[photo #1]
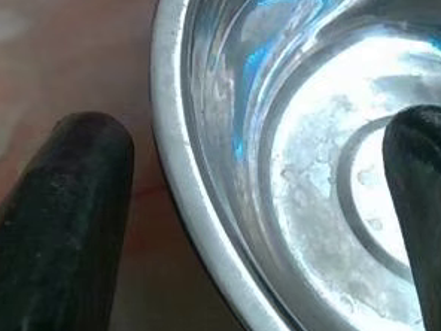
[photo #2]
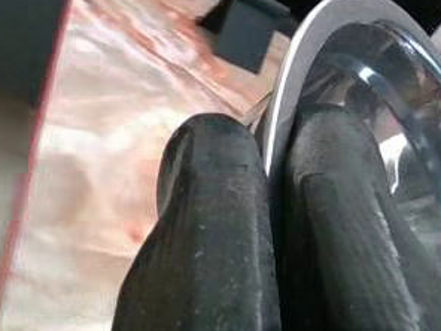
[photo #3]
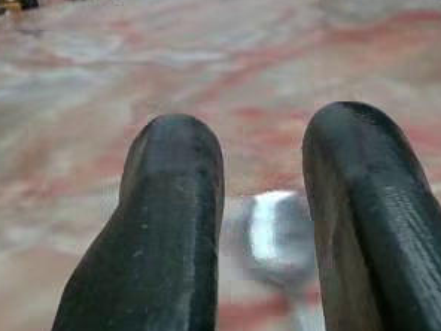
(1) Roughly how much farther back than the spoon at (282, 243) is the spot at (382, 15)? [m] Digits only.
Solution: 0.346
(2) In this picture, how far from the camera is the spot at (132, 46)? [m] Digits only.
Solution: 0.680
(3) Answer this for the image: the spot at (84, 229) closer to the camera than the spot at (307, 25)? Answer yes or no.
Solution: yes
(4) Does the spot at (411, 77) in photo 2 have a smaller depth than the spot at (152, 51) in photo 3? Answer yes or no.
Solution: yes
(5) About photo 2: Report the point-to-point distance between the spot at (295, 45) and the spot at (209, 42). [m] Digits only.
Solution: 0.569
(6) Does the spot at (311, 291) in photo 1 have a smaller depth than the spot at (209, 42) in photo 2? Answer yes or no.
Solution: yes
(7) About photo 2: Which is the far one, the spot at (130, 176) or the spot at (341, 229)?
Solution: spot at (130, 176)
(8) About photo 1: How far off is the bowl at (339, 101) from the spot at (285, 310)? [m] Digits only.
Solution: 0.087
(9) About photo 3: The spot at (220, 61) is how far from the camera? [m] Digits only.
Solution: 0.596
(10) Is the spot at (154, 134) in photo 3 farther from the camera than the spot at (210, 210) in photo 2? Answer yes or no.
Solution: yes
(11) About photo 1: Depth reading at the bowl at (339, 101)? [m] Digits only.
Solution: 0.158
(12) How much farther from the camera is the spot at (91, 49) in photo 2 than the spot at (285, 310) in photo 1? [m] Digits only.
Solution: 0.391
